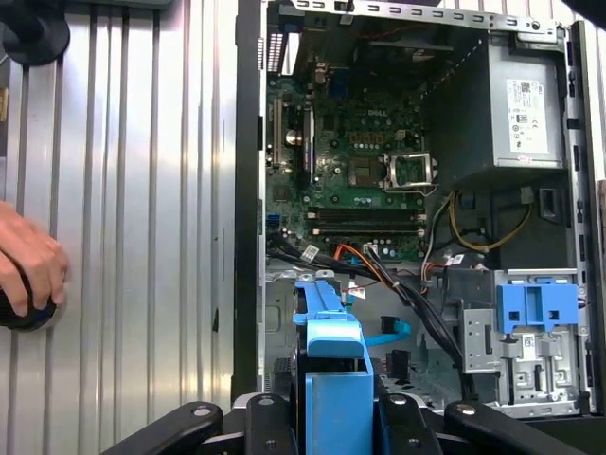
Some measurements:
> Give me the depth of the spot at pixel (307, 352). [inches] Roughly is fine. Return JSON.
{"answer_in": 5}
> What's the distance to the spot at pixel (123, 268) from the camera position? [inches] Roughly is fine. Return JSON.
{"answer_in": 19}
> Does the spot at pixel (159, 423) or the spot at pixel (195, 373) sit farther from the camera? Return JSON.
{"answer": "spot at pixel (195, 373)"}
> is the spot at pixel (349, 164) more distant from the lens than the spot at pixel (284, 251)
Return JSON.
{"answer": true}
